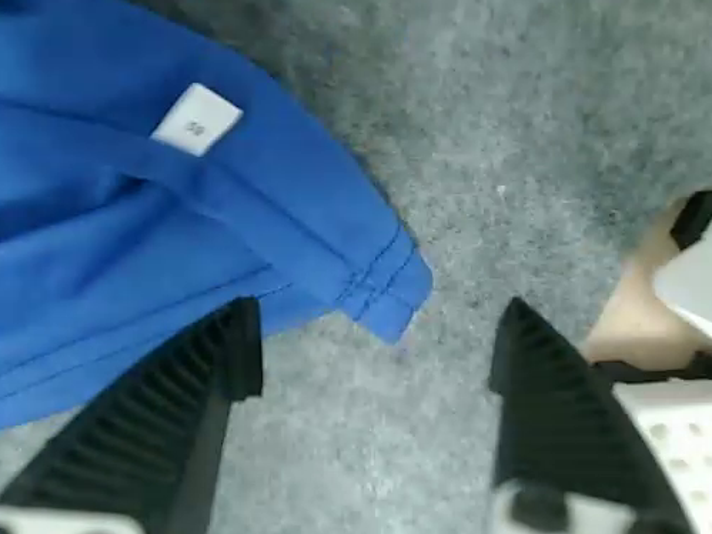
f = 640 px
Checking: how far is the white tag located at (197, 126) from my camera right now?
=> 15.8 cm.
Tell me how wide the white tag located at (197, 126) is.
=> 1.3 cm.
